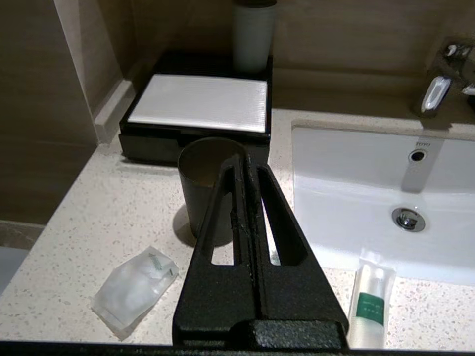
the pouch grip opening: 6 centimetres
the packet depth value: 32 centimetres
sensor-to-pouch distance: 32 centimetres
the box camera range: 48 centimetres
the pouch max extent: 9 centimetres
